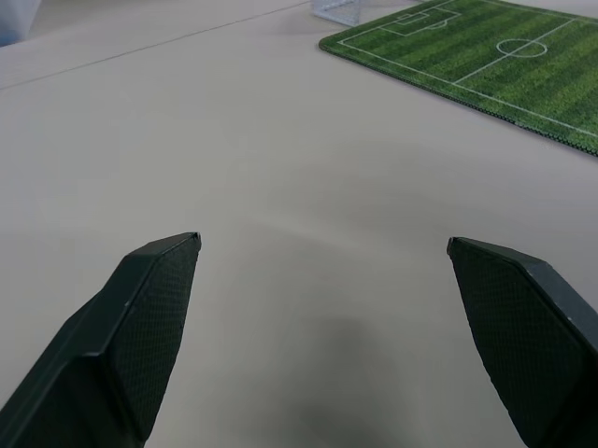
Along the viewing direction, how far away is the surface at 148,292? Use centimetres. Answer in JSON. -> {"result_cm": 6.7}
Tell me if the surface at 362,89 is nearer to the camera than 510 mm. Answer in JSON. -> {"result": true}
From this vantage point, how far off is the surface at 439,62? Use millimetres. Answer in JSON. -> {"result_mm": 252}
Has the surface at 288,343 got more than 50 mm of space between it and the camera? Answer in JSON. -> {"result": true}
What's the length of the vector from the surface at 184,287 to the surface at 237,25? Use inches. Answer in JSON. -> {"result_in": 12.5}
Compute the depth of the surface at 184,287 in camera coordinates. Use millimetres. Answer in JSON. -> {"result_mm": 89}
